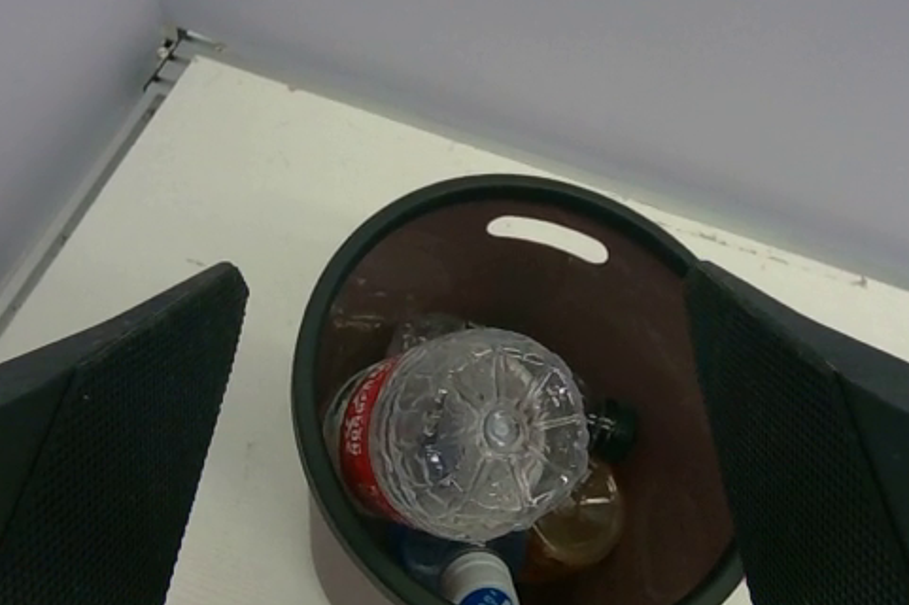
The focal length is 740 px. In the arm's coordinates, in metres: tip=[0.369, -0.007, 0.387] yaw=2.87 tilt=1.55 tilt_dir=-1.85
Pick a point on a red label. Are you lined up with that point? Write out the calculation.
Red label: pixel (360, 435)
Where the gripper would land, going straight down: (395, 463)
Offset right in the picture ≈ -0.009 m
Offset up in the picture ≈ 0.018 m
Picture right, in the arm's axes = (cos(yaw), sin(yaw)) = (cos(2.87), sin(2.87)) = (-0.963, 0.268)
Picture up, in the arm's axes = (-sin(yaw), cos(yaw)) = (-0.268, -0.963)
Move = offset right · picture right + offset up · picture up = -0.009 · (-0.963, 0.268) + 0.018 · (-0.268, -0.963) = (0.004, -0.020) m
Target = tip + move = (0.369, -0.007) + (0.004, -0.020) = (0.373, -0.027) m
Distance to move = √(0.004² + (-0.020)²) = 0.02040 m
Lined up (within 0.02 m)? 0.02040 ≥ 0.02, so no
